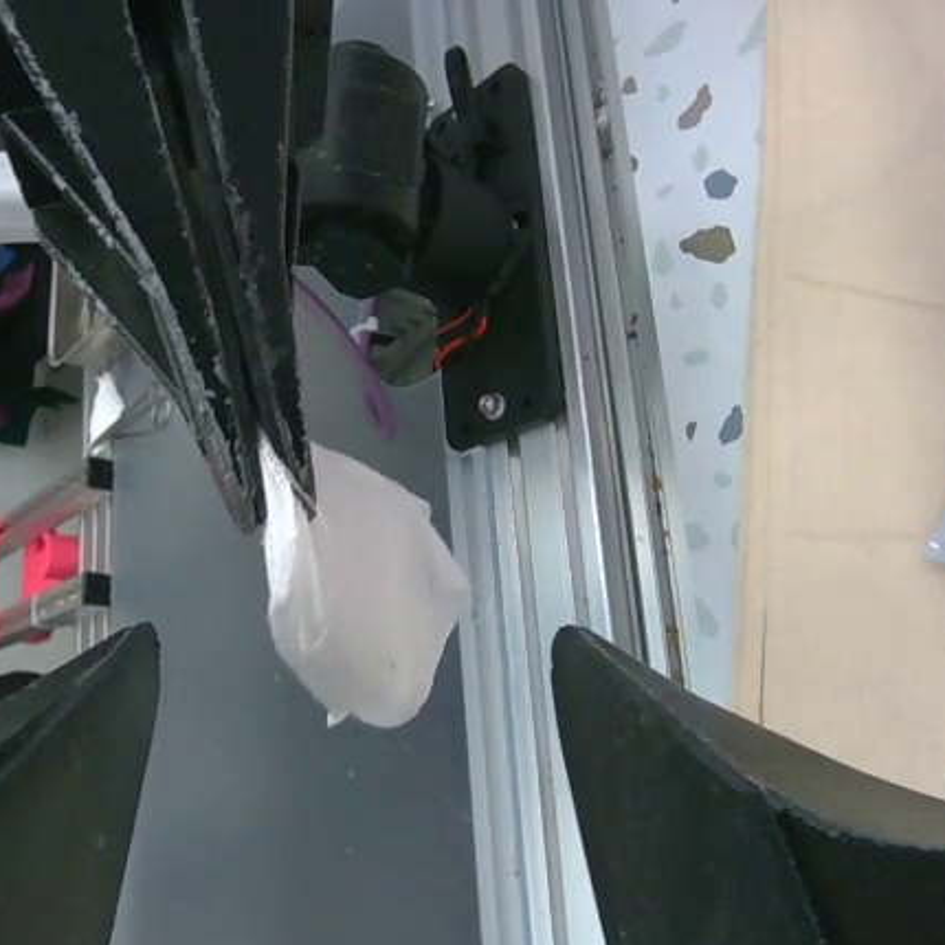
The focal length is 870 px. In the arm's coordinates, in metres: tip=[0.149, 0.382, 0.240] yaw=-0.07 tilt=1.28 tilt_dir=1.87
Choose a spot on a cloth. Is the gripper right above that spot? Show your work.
Cloth: at (899, 664)
Spot straight below the gripper: (354, 644)
Offset right in the image ≈ 0.011 m
Offset up in the image ≈ 0.007 m, ignoring height (the point only appears below the landing spot because of the viewpoint)
Image right, in the arm's axes = (cos(yaw), sin(yaw)) = (cos(-0.07), sin(-0.07)) = (0.998, -0.070)
Image up, in the arm's axes = (-sin(yaw), cos(yaw)) = (0.070, 0.998)
Move = offset right * image right + offset up * image up = 0.011 * (0.998, -0.070) + 0.007 * (0.070, 0.998) = (0.011, 0.006) m
Target = tip + move = (0.149, 0.382) + (0.011, 0.006) = (0.160, 0.388) m
Length of the move = sqrt(0.011^2 + 0.006^2) = 0.013 m
Lined up (within 0.02 m)? 0.013 < 0.02, so yes
